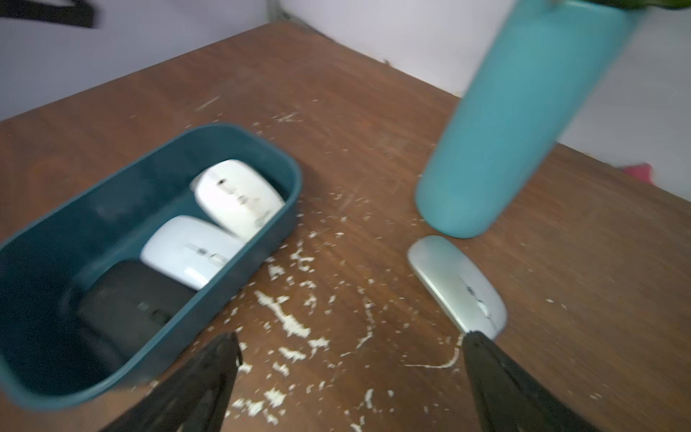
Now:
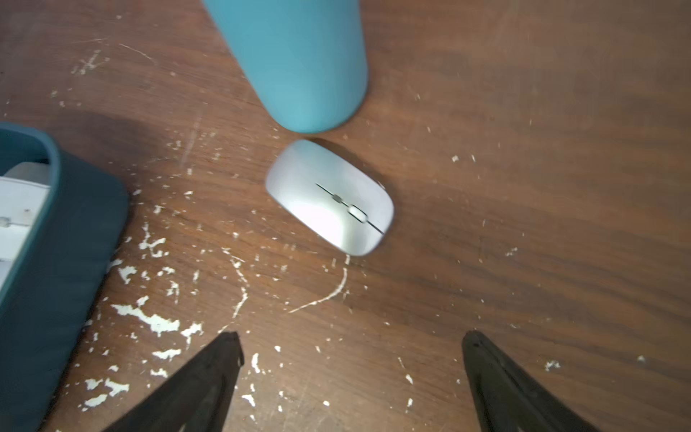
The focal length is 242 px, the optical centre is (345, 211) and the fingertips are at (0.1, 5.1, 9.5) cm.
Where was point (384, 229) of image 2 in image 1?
[499, 330]
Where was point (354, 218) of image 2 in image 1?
[480, 311]
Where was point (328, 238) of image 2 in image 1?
[456, 317]
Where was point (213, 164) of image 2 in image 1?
[363, 222]
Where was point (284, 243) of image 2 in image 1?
[409, 305]
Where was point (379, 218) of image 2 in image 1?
[497, 320]
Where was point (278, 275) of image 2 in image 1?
[401, 329]
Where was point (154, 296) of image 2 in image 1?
[293, 299]
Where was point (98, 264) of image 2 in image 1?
[265, 255]
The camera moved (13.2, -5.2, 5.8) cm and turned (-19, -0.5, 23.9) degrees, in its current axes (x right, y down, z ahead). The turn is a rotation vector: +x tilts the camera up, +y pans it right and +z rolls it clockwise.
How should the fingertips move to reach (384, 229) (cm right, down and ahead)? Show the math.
Same point in image 1: (499, 330)
Lens distortion: small
With the camera's turn undone = (499, 330) rotated by (19, 0.5, -23.9) degrees = (510, 177)
Disparity in x = 510 - 384 = 126 px
Pixels from centre = 510 - 345 = 165 px
Depth = (focal length * move right - pixels from centre * move ahead) / disparity = (242 * 13.2 - 165 * 5.8) / 126 = (3194.4 - 957) / 126 = 2237.4 / 126 = 17.8 cm
Right of the camera = (x - centre x) * depth / focal length = (384 - 345) * 17.8 / 242 = 2.9 cm
Down from the camera = (y - centre y) * depth / focal length = (229 - 211) * 17.8 / 242 = 1.3 cm
From the fingertips = (right, down, depth) - fingertips = (2.9, 1.3, 17.8) - (0.1, 5.1, 9.5) = (2.8, -3.8, 8.3) cm
If I closed now, would that point be between the fingertips? no
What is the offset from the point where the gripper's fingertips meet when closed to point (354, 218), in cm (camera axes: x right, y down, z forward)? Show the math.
Same point in image 1: (480, 311)
Lens distortion: small
With the camera's turn undone = (480, 311) rotated by (19, 0.5, -23.9) degrees = (489, 168)
Disparity in x = 489 - 354 = 135 px
Pixels from centre = 489 - 345 = 144 px
Depth = (focal length * move right - pixels from centre * move ahead) / disparity = (242 * 13.2 - 144 * 5.8) / 135 = (3194.4 - 835.2) / 135 = 2359.2 / 135 = 17.5 cm
Right of the camera = (x - centre x) * depth / focal length = (354 - 345) * 17.5 / 242 = 0.7 cm
Down from the camera = (y - centre y) * depth / focal length = (218 - 211) * 17.5 / 242 = 0.5 cm
From the fingertips = (right, down, depth) - fingertips = (0.7, 0.5, 17.5) - (0.1, 5.1, 9.5) = (0.6, -4.6, 8.0) cm
If I closed now, would that point be between the fingertips? no
